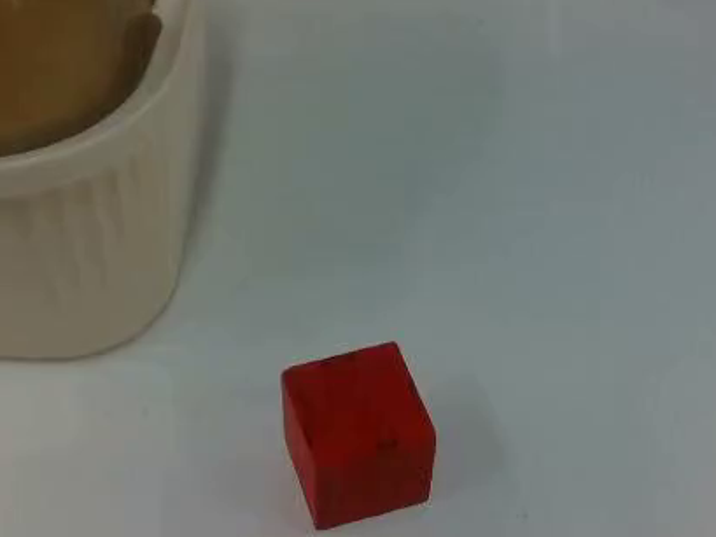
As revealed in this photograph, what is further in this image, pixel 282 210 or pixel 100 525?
pixel 282 210

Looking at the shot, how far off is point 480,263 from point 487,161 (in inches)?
2.94

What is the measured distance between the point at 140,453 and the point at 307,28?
1.020 ft

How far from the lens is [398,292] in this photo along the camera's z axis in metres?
0.504

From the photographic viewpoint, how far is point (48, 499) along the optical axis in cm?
42.6

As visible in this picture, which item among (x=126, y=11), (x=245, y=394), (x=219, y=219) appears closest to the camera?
(x=126, y=11)

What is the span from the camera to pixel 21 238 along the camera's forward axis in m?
0.403

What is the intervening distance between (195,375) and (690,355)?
0.726ft

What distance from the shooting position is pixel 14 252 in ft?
1.344

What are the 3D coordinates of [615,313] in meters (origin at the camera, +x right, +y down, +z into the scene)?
(0.119, 0.021, 0.497)

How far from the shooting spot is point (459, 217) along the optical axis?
1.771ft

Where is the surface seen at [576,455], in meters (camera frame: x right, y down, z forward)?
(0.091, 0.078, 0.442)

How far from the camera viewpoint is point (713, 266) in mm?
517

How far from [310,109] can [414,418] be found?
25.3 cm

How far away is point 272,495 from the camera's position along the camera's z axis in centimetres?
42.8

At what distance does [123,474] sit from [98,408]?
0.037m

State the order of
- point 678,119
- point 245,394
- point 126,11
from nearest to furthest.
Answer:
point 126,11
point 245,394
point 678,119

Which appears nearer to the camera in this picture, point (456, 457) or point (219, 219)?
point (456, 457)

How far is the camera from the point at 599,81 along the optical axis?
0.618 meters

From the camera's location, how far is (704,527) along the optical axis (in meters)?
0.420

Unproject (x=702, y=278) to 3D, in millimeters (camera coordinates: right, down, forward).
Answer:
(164, 5, 512)

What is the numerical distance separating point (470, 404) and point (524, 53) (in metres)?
0.260

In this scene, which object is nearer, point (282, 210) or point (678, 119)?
point (282, 210)
